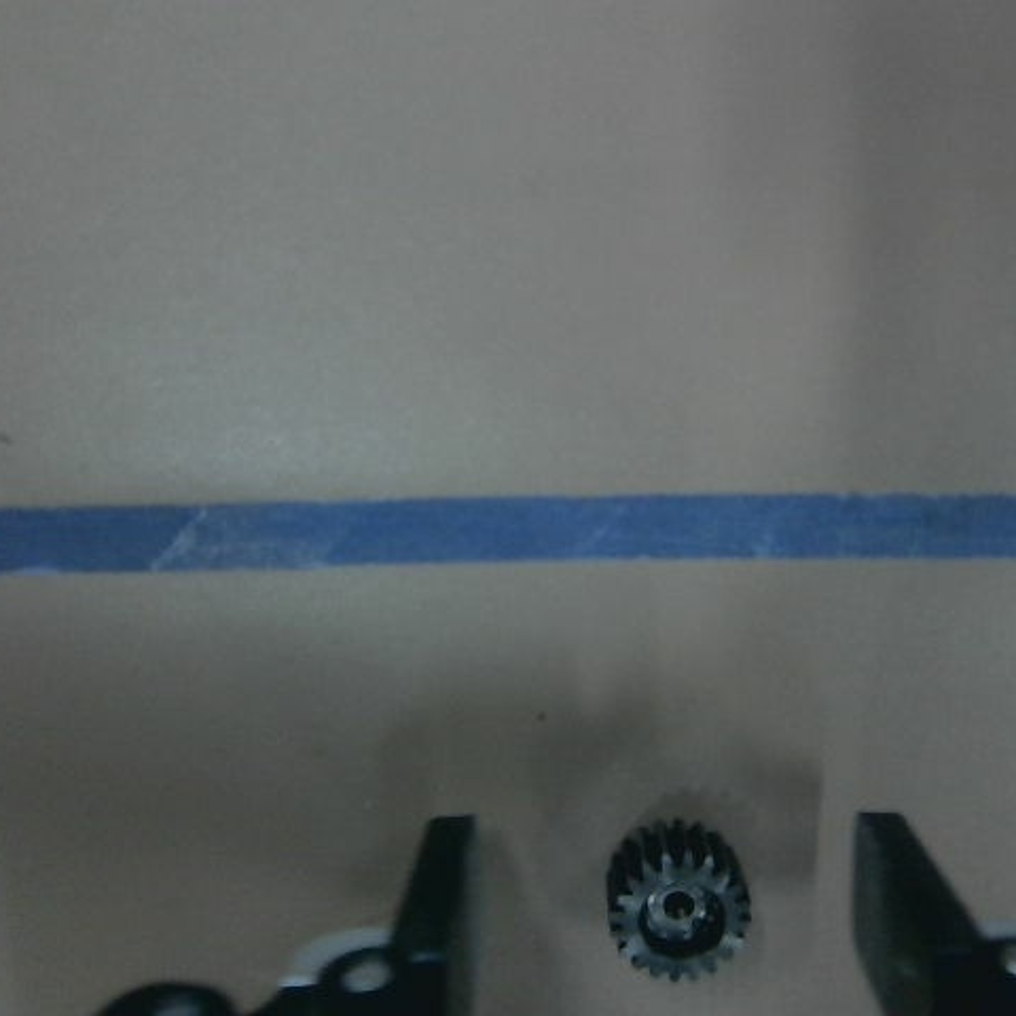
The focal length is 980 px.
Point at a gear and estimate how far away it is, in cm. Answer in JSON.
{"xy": [678, 898], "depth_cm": 15.3}
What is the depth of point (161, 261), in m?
0.138
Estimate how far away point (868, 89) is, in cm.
13.7
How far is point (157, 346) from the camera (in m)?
0.140
